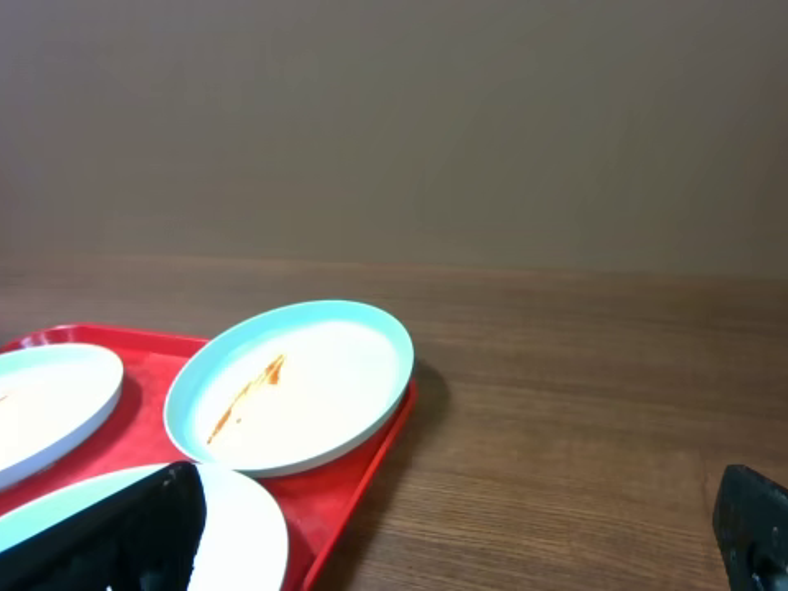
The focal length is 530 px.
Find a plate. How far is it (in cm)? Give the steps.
Position in the image: (270, 429)
Endpoints: (169, 438), (410, 341)
Apparent size = √((410 - 169)² + (438 - 341)²) = 260 px
True size ≈ 17.9 cm
Distance = focal length × true size / apparent size = 530 × 17.9 / 260 = 36.5 cm
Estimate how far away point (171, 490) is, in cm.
8.5
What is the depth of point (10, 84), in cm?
66.8
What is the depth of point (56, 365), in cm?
46.2
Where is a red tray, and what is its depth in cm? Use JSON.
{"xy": [317, 494], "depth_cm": 32.5}
